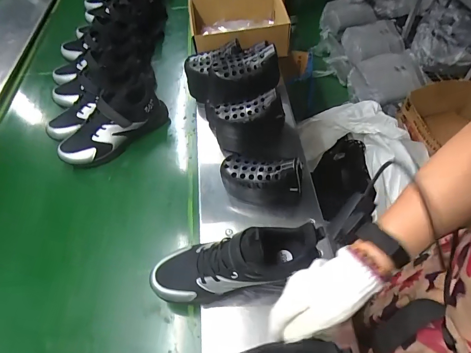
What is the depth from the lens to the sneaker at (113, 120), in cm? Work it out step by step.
Edges: (59, 157), (155, 91)
True size across the view ≈ 28.7 cm
Size in pixels = √((155 − 59)² + (157 − 91)²) = 116 px
Focal length ≈ 320 px
Distance from the camera = focal length × true size ÷ size in pixels = 320 × 28.7 ÷ 116 = 79.2 cm
